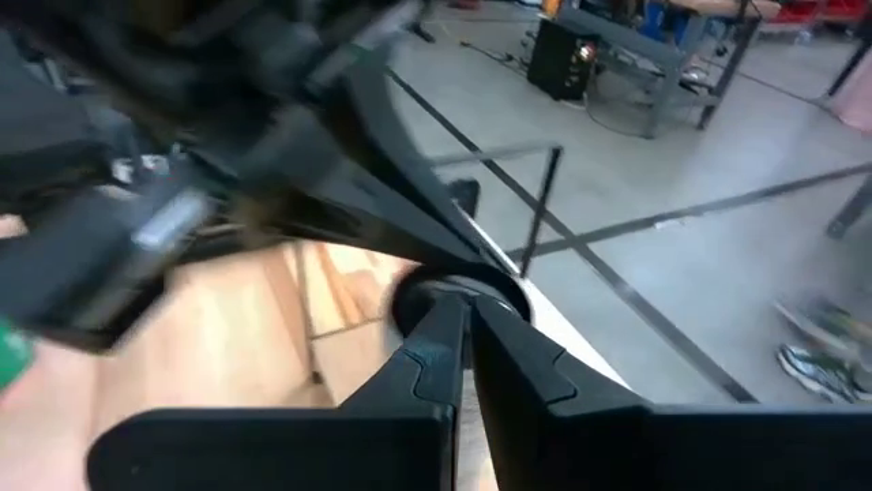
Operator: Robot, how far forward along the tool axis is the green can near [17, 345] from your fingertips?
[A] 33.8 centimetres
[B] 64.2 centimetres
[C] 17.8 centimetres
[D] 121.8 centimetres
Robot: C
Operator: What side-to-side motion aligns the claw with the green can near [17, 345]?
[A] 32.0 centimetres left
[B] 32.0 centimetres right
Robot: A
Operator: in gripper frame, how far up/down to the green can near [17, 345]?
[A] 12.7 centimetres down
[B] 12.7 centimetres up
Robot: A
